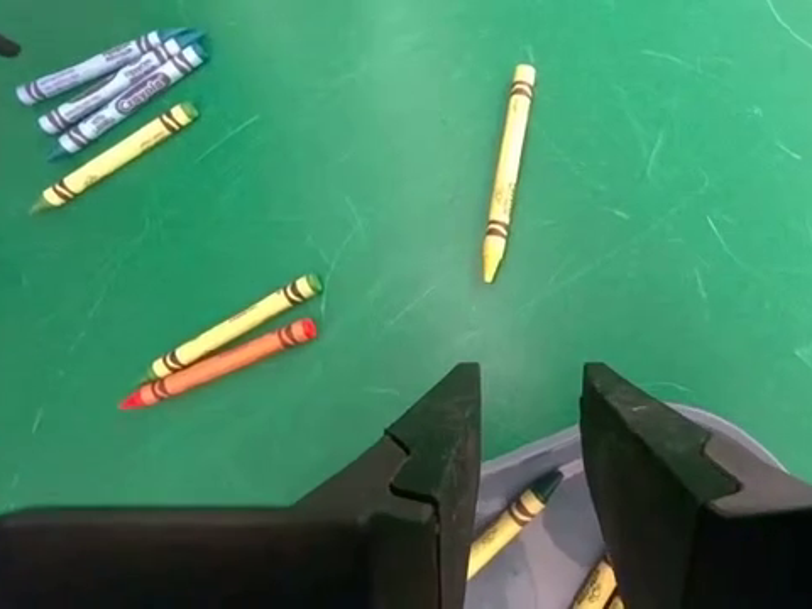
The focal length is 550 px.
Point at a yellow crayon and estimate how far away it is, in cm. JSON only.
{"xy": [520, 93], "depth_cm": 22.7}
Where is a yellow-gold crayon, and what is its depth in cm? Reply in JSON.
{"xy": [301, 288], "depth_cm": 22.9}
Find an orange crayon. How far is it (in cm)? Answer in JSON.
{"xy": [261, 347], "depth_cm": 22.7}
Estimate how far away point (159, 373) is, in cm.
23.2
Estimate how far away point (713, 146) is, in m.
0.219
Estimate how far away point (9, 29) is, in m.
0.282
